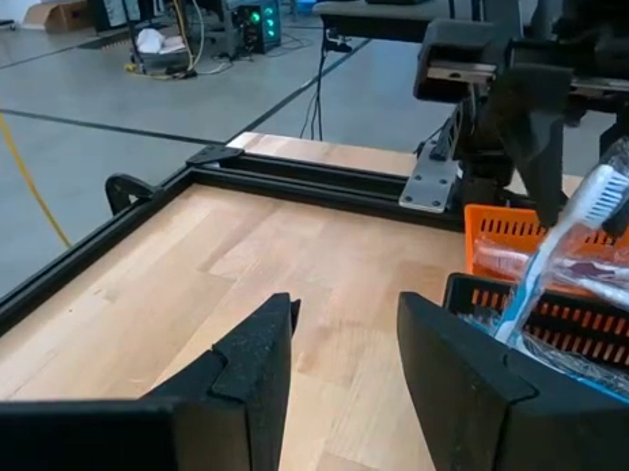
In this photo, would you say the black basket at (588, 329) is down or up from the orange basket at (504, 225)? down
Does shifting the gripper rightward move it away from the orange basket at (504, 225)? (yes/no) no
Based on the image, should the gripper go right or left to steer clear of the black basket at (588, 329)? left
